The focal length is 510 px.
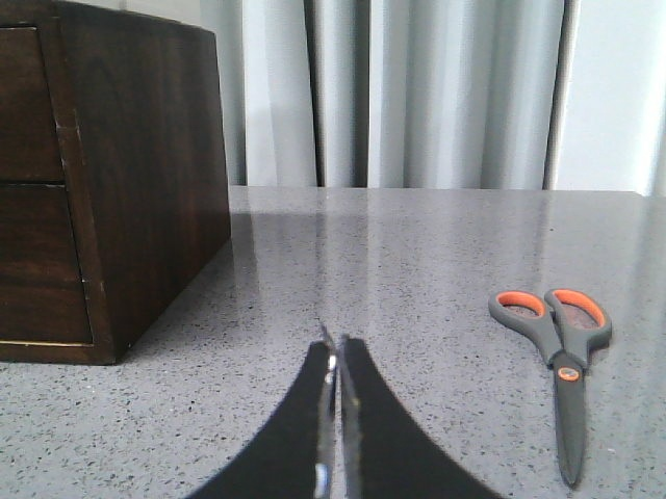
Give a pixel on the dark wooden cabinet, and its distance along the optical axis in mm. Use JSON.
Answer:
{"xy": [136, 176], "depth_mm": 334}

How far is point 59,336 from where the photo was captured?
12.35 inches

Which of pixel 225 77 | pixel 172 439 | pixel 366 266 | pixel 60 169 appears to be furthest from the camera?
pixel 225 77

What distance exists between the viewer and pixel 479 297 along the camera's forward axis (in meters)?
0.405

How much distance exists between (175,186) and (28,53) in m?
0.152

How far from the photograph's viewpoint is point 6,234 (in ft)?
0.954

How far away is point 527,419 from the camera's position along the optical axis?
26.7 cm

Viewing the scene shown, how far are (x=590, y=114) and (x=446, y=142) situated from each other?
0.194 meters

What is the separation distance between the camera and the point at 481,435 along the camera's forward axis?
0.840 ft

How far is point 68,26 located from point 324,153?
52.4cm

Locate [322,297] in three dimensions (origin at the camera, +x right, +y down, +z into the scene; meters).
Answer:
(-0.012, 0.048, 0.409)

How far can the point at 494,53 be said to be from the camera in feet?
2.314

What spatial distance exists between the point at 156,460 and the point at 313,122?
0.600m

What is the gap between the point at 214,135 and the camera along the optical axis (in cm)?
49.1

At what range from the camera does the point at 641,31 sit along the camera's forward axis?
651mm

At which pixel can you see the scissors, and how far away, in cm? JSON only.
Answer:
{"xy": [557, 358], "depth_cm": 30.8}

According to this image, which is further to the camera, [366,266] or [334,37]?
[334,37]

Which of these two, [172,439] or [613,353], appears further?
[613,353]

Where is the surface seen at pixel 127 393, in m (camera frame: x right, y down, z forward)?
(-0.119, 0.088, 0.291)
